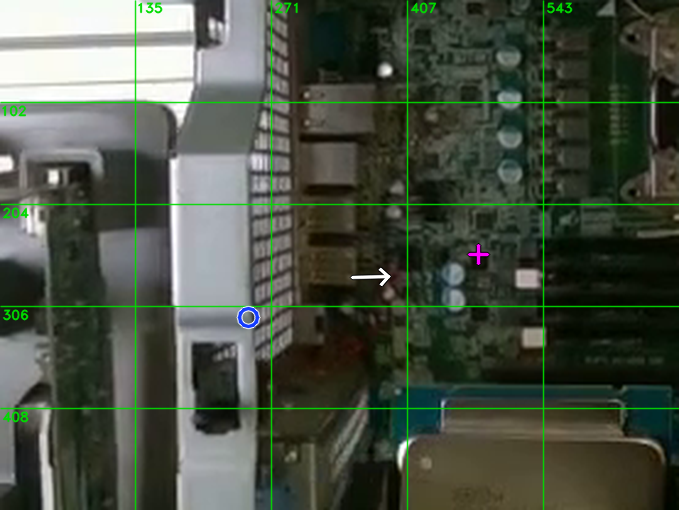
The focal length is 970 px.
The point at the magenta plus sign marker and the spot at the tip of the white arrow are 3.4 centimeters apart.
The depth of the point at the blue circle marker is 20.9 centimeters.
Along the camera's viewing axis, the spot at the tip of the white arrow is 35.5 centimeters out.
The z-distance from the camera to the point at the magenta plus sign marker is 34.9 centimeters.
